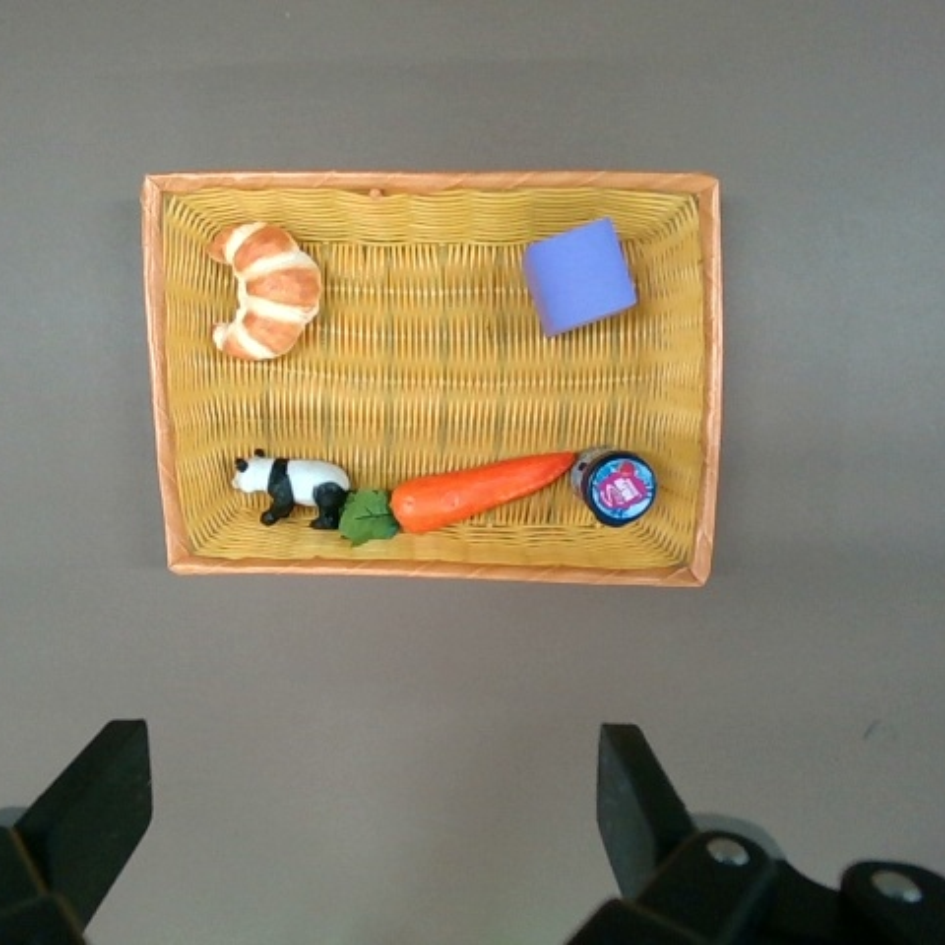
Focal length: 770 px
Question: To set a sponge in the opposite half of the image from the croissant at column 278, row 276, should the robot put it in the right or left half?
Answer: Right

Question: After turning this image 90 degrees to the right, is the croissant at column 278, row 276 in the top or bottom half?
Answer: Top

